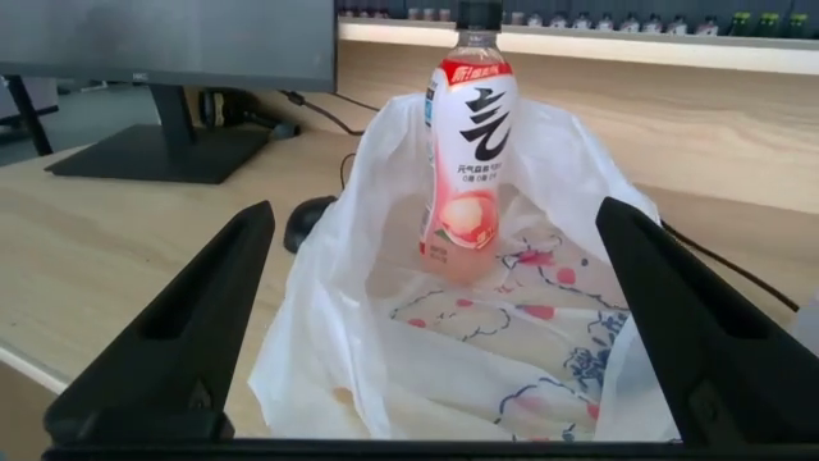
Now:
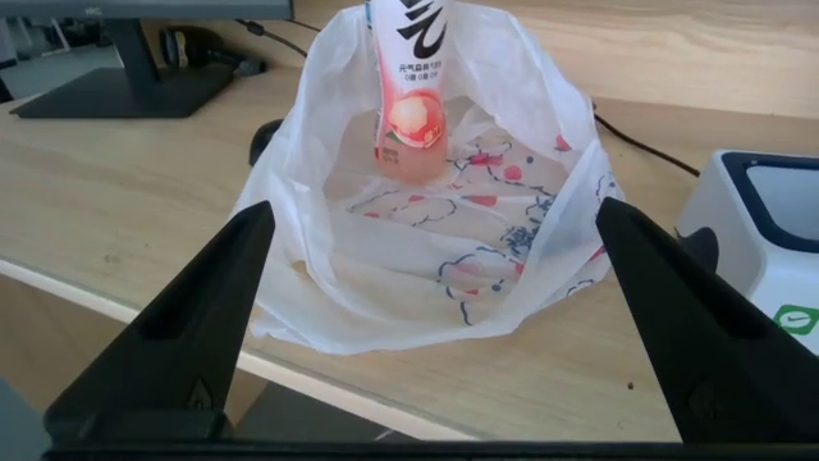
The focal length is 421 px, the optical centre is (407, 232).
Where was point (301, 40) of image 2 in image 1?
[339, 110]
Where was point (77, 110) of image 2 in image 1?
[110, 170]
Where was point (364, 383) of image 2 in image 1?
out of view
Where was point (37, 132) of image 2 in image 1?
[68, 192]
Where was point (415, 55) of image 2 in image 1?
[476, 157]
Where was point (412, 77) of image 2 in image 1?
[470, 178]
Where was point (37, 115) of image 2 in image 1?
[70, 173]
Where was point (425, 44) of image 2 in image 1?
[488, 147]
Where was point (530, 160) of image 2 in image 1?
[585, 263]
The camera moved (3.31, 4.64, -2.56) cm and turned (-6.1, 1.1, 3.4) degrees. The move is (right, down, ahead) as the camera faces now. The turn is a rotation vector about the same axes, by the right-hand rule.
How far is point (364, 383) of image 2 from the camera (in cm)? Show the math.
Match in image 1: out of view, so can't triangulate
Depth: about 21.7 cm
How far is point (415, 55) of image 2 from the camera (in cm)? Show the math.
Match in image 1: (476, 157)
Lens distortion: small
With the camera's turn undone = (476, 157) rotated by (6.1, -1.1, -3.4) degrees = (463, 106)
Parallax in y = 106 - 55 = 51 px
Pixels from centre = 106 - 232 = -126 px
Depth = (focal length * move down - pixels from centre * move ahead) / parallax = (421 * 4.64 - (-126) * (-2.56)) / 51 = (1953.44 - 322.56) / 51 = 1630.88 / 51 = 32.0 cm
